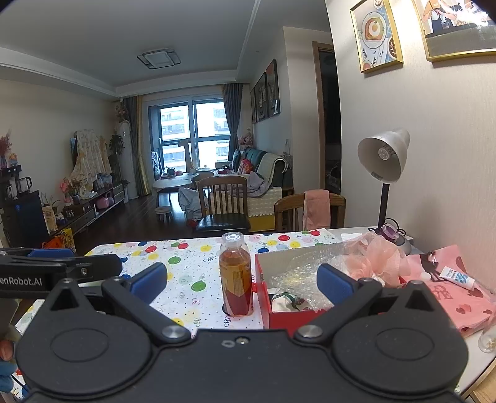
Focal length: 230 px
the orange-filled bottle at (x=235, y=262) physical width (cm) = 6.1
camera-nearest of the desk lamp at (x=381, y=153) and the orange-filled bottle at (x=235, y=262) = orange-filled bottle
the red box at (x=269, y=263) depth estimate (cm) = 53.7
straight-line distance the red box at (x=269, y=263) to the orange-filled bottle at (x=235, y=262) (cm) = 12.9
